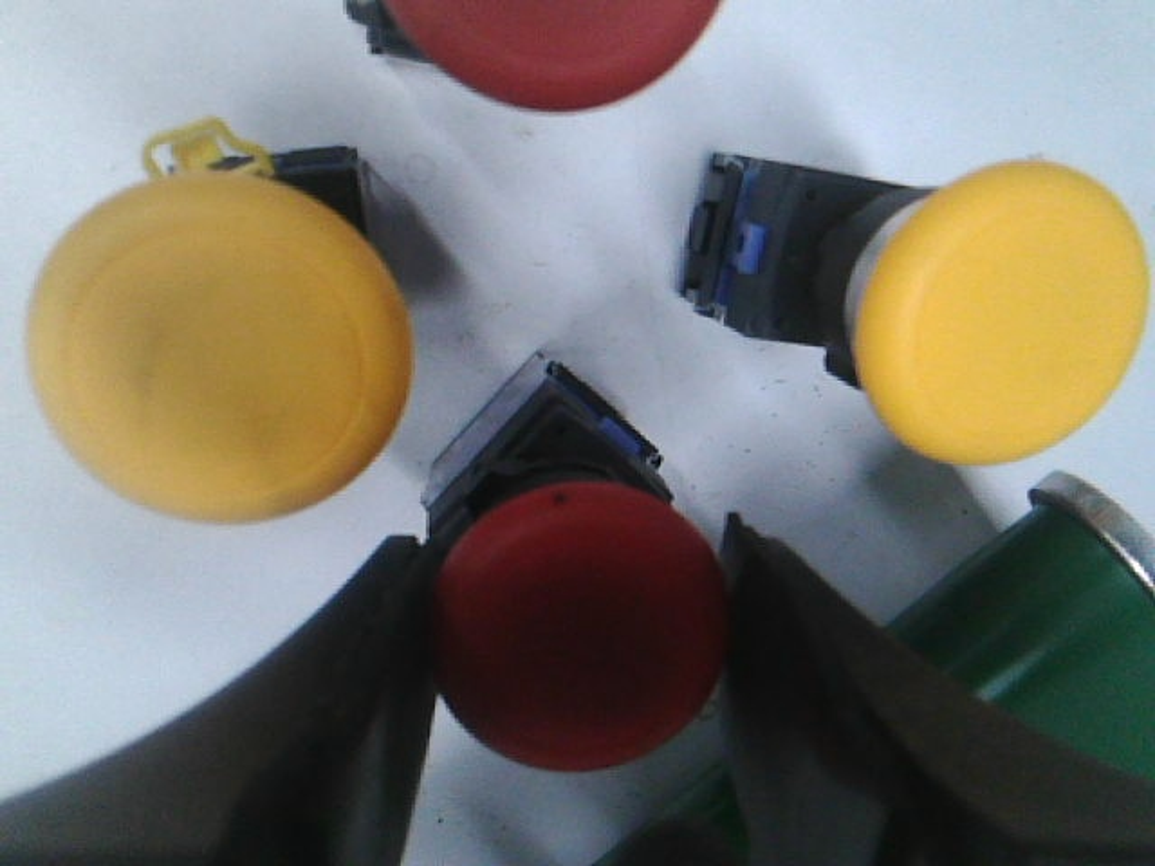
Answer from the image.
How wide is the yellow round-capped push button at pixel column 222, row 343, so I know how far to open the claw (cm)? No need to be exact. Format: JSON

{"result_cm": 4}

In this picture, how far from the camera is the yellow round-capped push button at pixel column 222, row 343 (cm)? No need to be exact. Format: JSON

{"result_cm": 9}

